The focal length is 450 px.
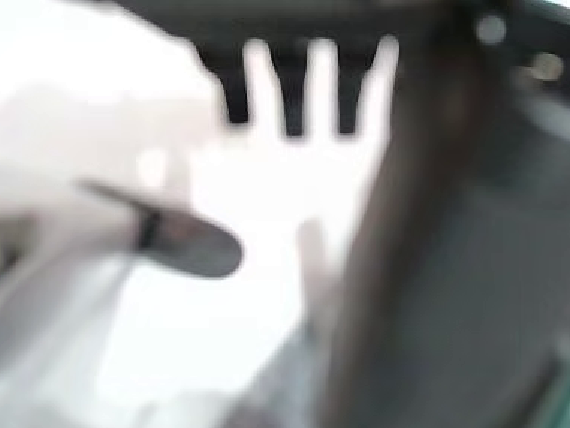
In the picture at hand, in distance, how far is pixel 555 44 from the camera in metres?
0.049

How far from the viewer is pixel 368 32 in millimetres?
60

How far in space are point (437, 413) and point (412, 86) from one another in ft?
0.180

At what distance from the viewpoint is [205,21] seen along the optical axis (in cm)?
6.3

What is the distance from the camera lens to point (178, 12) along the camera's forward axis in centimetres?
6.0

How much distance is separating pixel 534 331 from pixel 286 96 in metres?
0.110

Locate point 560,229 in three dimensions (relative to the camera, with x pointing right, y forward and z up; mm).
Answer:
(31, 49, -2)

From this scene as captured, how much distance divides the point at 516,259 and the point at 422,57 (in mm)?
29

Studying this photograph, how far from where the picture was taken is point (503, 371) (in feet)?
0.224

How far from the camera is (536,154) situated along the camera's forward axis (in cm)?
4.5

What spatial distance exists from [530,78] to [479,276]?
25mm

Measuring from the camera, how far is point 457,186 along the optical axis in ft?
0.169

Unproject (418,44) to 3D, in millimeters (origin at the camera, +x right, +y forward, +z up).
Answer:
(18, 59, 23)

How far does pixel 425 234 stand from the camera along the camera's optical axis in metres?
0.058

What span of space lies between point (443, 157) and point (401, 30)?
0.75 inches

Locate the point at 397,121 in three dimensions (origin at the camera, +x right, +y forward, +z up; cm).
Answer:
(1.6, 6.3, 1.3)

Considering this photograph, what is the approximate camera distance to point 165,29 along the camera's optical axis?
0.068 meters
